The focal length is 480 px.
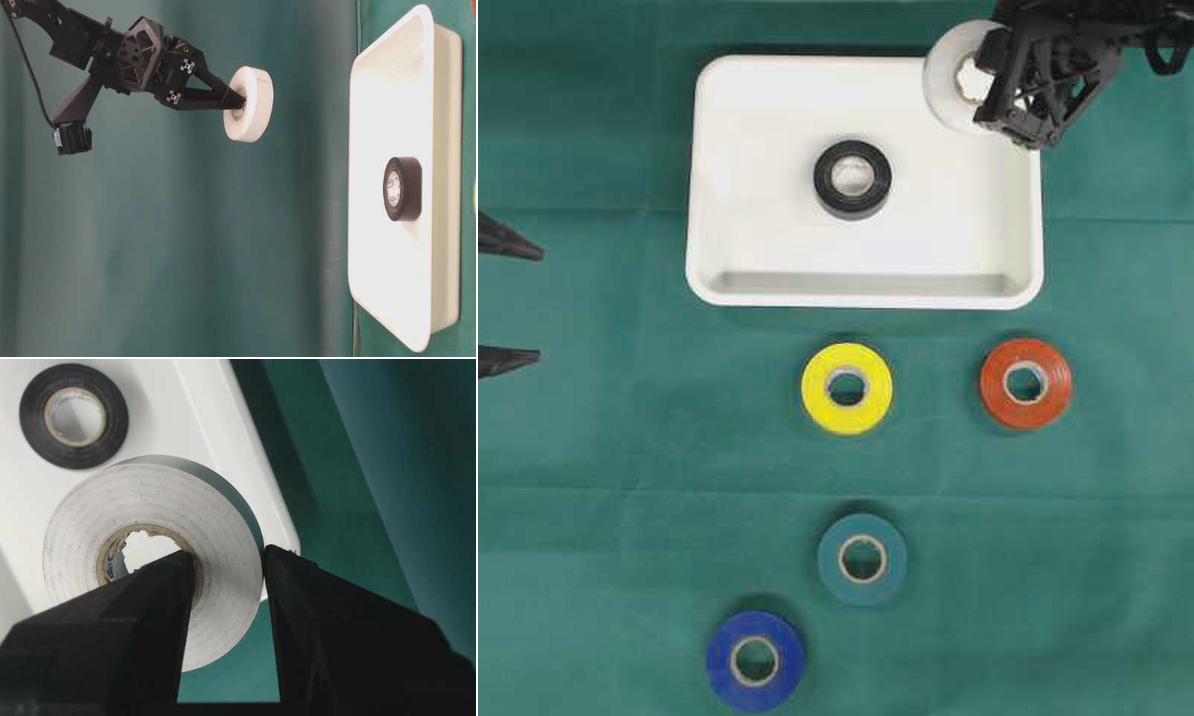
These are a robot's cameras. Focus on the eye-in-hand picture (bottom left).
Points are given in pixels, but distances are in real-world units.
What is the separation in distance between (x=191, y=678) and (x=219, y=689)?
0.075ft

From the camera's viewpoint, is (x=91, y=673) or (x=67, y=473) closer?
(x=91, y=673)

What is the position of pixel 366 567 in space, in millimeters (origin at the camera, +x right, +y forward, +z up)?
(105, 386, -17)

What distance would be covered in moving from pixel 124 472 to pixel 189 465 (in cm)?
2.0

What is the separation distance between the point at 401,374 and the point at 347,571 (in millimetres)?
160

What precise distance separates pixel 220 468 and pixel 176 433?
40mm

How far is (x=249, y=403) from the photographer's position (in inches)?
13.95

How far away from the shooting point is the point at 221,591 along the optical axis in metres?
0.150

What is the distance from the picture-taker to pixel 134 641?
0.090 metres

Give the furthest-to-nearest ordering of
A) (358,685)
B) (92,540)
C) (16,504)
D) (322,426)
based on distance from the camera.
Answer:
(322,426) → (16,504) → (92,540) → (358,685)

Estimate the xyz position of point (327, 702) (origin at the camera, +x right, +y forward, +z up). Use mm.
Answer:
(16, 81, -26)

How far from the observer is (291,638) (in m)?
0.124

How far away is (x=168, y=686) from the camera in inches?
5.08

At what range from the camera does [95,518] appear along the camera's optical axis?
145mm

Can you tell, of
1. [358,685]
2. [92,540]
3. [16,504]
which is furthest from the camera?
[16,504]

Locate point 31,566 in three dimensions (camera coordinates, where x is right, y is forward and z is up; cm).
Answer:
(-13.8, 32.9, -1.4)

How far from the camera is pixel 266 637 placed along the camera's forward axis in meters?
0.373

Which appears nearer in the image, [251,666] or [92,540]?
[92,540]

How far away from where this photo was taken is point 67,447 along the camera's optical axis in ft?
1.018

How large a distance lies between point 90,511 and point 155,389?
21.8cm

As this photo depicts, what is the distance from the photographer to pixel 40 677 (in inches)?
3.10

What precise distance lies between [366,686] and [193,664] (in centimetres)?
9.1

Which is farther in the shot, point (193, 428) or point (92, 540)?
point (193, 428)
